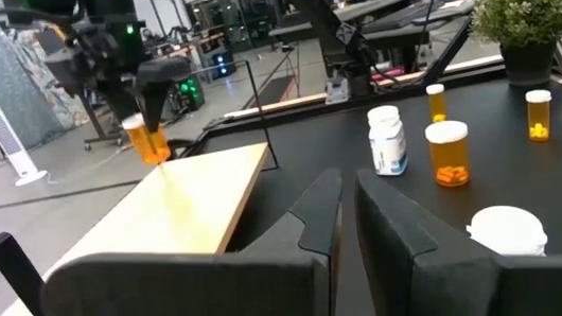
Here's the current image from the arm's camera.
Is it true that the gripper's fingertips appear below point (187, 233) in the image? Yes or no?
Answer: No.
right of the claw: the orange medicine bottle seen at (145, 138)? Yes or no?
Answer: No.
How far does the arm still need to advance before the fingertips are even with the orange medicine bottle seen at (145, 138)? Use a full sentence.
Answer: Moving straight along its axis, the tool tip reaches the level of the orange medicine bottle seen at (145, 138) after 13.4 in.
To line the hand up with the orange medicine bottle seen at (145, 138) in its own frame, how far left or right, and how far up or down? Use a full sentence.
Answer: To center the orange medicine bottle seen at (145, 138) on the tool axis, the gripper moves 9.5 in to the left and 4.6 in down.
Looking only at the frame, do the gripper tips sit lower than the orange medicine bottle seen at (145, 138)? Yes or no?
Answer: Yes.
